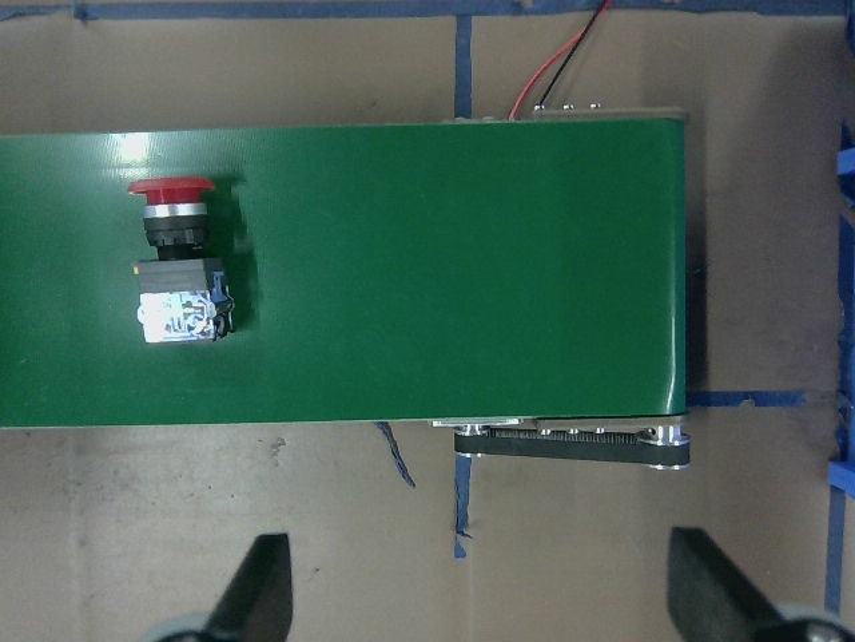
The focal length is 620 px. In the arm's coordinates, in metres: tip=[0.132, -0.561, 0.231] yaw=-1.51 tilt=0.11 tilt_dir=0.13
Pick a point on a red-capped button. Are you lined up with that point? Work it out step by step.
Red-capped button: pixel (182, 187)
Spot straight below the gripper: (457, 430)
Offset right in the image ≈ -0.133 m
Offset up in the image ≈ 0.124 m
Image right, in the arm's axes = (cos(yaw), sin(yaw)) = (cos(-1.51), sin(-1.51)) = (0.061, -0.998)
Image up, in the arm's axes = (-sin(yaw), cos(yaw)) = (0.998, 0.061)
Move = offset right × image right + offset up × image up = -0.133 × (0.061, -0.998) + 0.124 × (0.998, 0.061) = (0.116, 0.140) m
Target = tip + move = (0.132, -0.561) + (0.116, 0.140) = (0.248, -0.421) m
Length of the move = √(0.116² + 0.140²) = 0.182 m
Lined up (within 0.02 m)? 0.182 ≥ 0.02, so no
